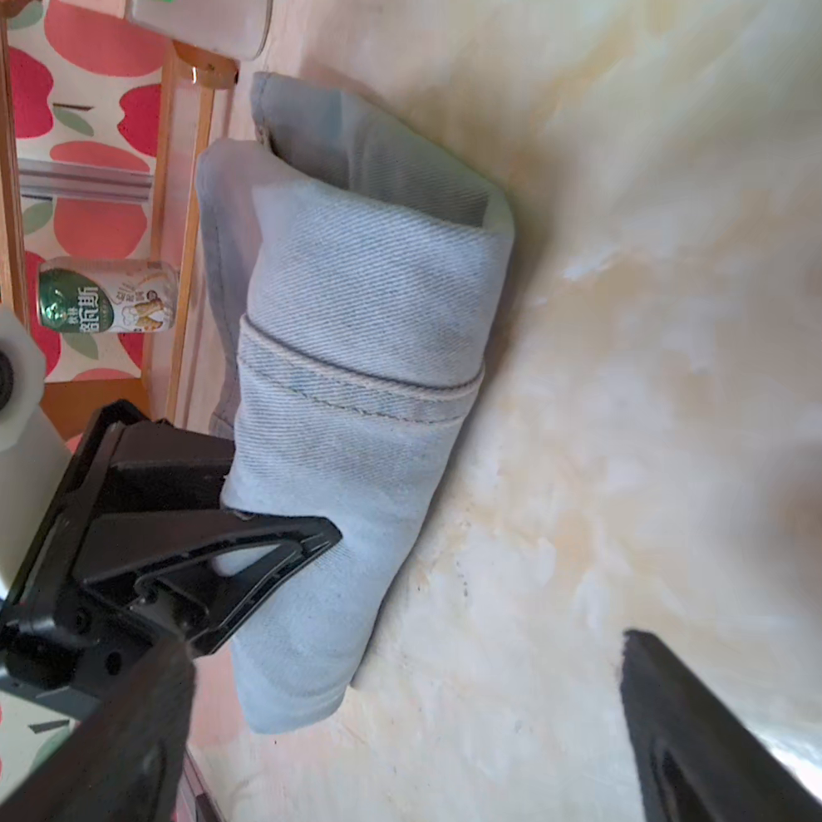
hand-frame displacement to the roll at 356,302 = Left 0.01 m, up 0.03 m, forward 0.07 m.
